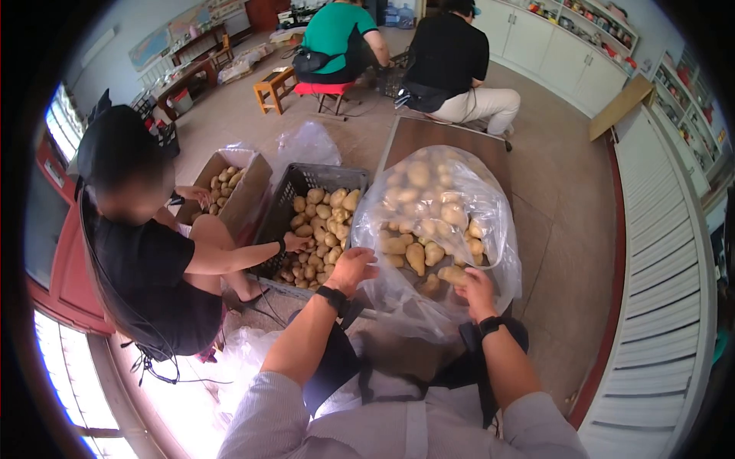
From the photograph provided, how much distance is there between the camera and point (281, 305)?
3.055 feet

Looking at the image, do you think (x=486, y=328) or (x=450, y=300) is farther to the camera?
(x=450, y=300)

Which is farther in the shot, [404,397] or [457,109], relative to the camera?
[457,109]

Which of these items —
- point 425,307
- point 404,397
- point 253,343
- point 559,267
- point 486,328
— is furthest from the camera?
point 559,267

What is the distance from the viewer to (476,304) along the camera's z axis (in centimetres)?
50.8

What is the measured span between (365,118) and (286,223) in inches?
36.84

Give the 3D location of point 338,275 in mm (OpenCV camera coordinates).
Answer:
(-97, 73, 482)

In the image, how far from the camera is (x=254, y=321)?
35.13 inches

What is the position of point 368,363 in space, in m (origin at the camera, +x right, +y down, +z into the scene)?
(-0.044, 0.325, 0.562)

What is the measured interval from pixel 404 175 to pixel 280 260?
0.598 metres

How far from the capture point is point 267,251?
70.3 centimetres

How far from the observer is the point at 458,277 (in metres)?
0.585

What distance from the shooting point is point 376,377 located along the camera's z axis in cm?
49.1

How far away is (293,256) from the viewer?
944 mm

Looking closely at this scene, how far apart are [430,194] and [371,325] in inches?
22.22

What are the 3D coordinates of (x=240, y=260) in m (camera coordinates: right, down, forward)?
(-0.441, 0.061, 0.623)

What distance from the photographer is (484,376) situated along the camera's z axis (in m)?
0.446

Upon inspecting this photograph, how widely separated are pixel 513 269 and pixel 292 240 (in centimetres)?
76.0

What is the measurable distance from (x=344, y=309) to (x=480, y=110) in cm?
113.8

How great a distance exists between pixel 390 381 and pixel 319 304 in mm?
241

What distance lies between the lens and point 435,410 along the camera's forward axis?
0.325 metres

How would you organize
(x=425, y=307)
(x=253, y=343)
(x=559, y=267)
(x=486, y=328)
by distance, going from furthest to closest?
(x=559, y=267)
(x=253, y=343)
(x=425, y=307)
(x=486, y=328)

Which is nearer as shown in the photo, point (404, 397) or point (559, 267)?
point (404, 397)
